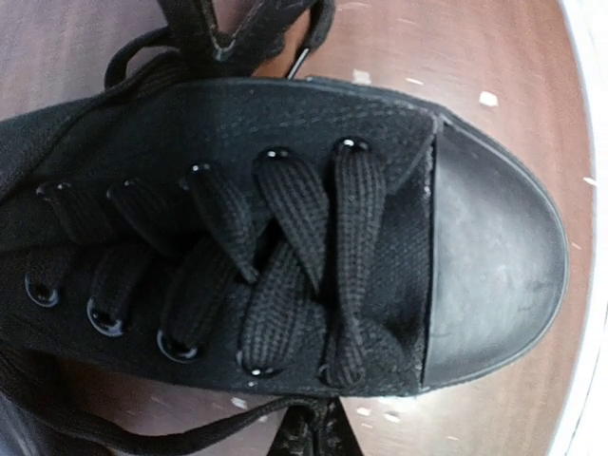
What distance separates pixel (515,104) from the camera (inches)? Digits only. -> 4
How distant is pixel (515,104) from pixel (464,220) (inches)? Digits only. -> 3
Which is nearer to us in this shot, pixel (135,381) or pixel (507,341)? -> pixel (507,341)
